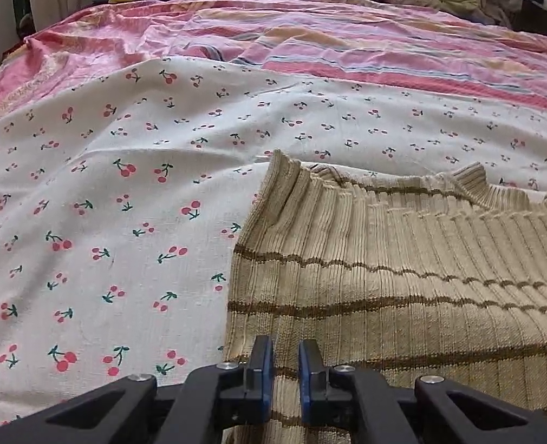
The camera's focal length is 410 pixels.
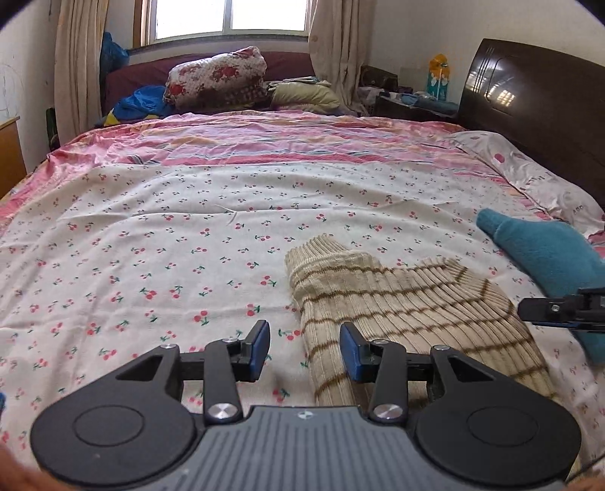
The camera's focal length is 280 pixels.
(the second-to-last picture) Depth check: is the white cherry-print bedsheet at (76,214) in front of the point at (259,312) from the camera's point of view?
No.
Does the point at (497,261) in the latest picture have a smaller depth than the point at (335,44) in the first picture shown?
Yes.
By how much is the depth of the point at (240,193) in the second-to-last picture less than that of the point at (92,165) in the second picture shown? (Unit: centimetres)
26.6
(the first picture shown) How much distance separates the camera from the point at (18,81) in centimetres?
55.4
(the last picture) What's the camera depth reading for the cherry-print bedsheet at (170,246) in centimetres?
31.4
